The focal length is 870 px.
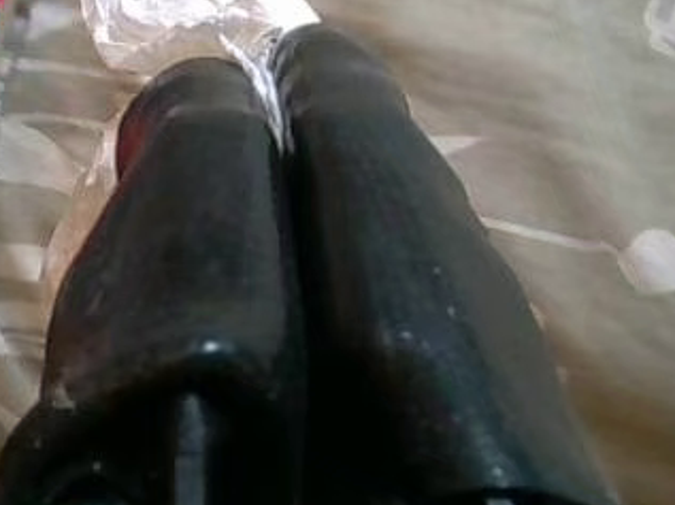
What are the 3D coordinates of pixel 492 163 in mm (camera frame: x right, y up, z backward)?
(47, 28, -271)

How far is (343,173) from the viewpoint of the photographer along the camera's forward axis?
75mm

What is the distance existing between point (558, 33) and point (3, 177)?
176 millimetres

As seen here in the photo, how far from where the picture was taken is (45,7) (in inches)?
9.55

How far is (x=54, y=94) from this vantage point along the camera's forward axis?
0.795ft

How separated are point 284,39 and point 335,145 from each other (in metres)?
0.060

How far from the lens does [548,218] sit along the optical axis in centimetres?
27.4

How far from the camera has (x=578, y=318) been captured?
0.278 meters

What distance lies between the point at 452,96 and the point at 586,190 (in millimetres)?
51

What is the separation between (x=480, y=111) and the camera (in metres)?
0.270

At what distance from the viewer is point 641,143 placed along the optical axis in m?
0.278

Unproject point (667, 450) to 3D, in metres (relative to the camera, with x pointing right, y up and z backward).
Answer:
(0.106, -0.064, -0.296)

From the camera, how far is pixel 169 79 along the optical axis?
10.3 cm

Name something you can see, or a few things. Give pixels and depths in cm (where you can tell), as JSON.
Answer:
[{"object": "grey leaf-print sheet", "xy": [586, 22], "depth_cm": 27.5}, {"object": "crumpled white paper", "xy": [169, 1]}]
